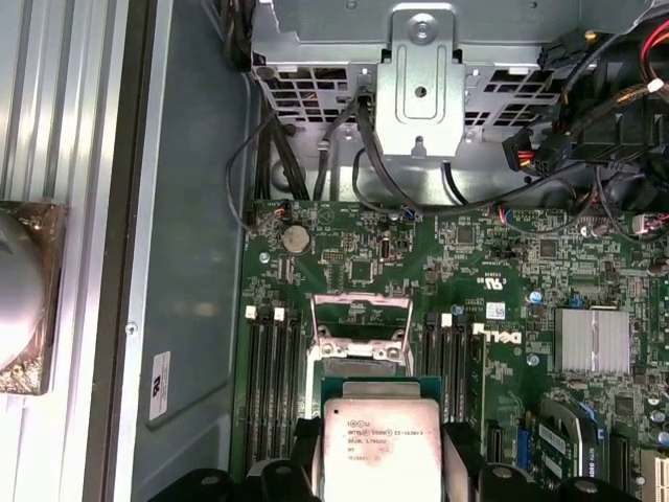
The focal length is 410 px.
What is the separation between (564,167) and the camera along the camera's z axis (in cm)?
27.4

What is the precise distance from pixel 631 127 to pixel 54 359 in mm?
440

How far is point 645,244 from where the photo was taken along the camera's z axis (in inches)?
11.27

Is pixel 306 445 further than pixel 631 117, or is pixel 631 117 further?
pixel 631 117

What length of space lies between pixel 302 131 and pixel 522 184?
0.175m

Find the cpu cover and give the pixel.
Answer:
[361, 301]

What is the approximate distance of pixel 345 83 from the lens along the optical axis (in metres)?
0.257

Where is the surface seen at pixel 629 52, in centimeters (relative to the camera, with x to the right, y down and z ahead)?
(15.5, -10.7, 21.4)

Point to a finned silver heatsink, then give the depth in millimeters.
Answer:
(595, 339), 275 millimeters

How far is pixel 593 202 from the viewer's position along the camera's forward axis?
0.288 m

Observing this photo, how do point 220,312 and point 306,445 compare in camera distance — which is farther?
point 220,312

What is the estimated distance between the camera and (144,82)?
16.7cm

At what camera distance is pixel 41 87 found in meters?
0.363

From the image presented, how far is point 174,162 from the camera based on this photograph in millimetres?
185

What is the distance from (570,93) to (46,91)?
1.356 feet

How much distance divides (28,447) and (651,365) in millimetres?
481

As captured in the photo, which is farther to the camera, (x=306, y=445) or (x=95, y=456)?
(x=95, y=456)

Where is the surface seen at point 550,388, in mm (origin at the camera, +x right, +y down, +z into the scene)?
(150, 92, 285)

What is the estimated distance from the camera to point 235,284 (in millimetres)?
301
